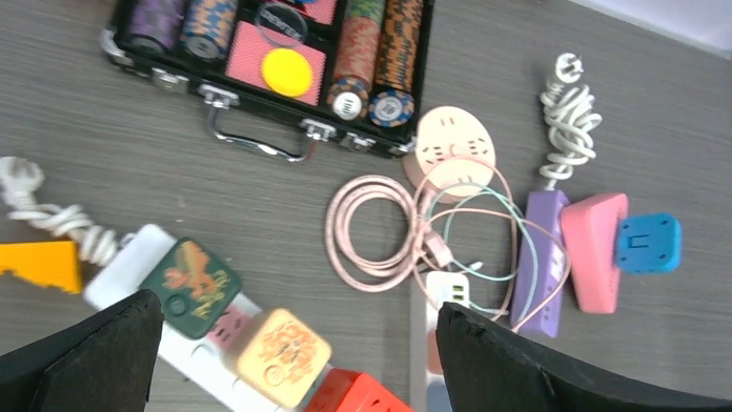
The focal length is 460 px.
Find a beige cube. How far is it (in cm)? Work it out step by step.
Position in the image: (283, 354)
Opposite edges: (256, 389), (302, 322)
Size in the image = sqrt((302 - 256)^2 + (389 - 322)^2) = 81 px
Physical size ≈ 5.7 cm
Depth = focal length * physical size / size in the image = 460 * 5.7 / 81 = 32.4 cm
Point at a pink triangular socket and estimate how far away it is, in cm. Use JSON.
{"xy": [593, 215], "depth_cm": 47.5}
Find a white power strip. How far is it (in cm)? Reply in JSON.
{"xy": [194, 356], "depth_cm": 36.0}
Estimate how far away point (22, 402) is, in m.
0.07
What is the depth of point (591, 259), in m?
0.48
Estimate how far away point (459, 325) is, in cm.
12.9
